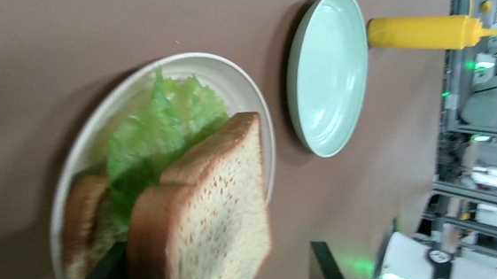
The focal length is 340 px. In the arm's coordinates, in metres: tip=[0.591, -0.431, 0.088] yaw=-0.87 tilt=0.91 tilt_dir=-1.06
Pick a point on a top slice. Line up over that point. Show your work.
Top slice: at (210, 238)
Spot straight below the gripper: (215, 249)
Gap right in the picture ~ -0.004 m
Gap up in the picture ~ 0.008 m
Picture right, in the arm's axes = (cos(yaw), sin(yaw)) = (cos(-0.87), sin(-0.87)) = (0.645, -0.764)
Picture up, in the arm's axes = (-sin(yaw), cos(yaw)) = (0.764, 0.645)
Move = gap right * picture right + gap up * picture up = -0.004 * (0.645, -0.764) + 0.008 * (0.764, 0.645) = (0.004, 0.008) m
Target = tip + move = (0.591, -0.431) + (0.004, 0.008) = (0.595, -0.423) m
Length of the move = sqrt(0.004**2 + 0.008**2) = 0.009 m
Lined up before moving (within 0.02 m)? 0.009 < 0.02, so yes
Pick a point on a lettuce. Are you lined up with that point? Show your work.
Lettuce: at (159, 128)
Spot straight below the gripper: (215, 249)
Gap right in the picture ~ 0.008 m (as if seen from straight overhead; perspective puts the point's pixel left of the landing spot)
Gap up in the picture ~ 0.052 m
Picture right, in the arm's axes = (cos(yaw), sin(yaw)) = (cos(-0.87), sin(-0.87)) = (0.645, -0.764)
Picture up, in the arm's axes = (-sin(yaw), cos(yaw)) = (0.764, 0.645)
Move = gap right * picture right + gap up * picture up = 0.008 * (0.645, -0.764) + 0.052 * (0.764, 0.645) = (0.045, 0.027) m
Target = tip + move = (0.591, -0.431) + (0.045, 0.027) = (0.636, -0.404) m
Length of the move = sqrt(0.045**2 + 0.027**2) = 0.052 m
Lined up (within 0.02 m)? 0.052 >= 0.02, so no
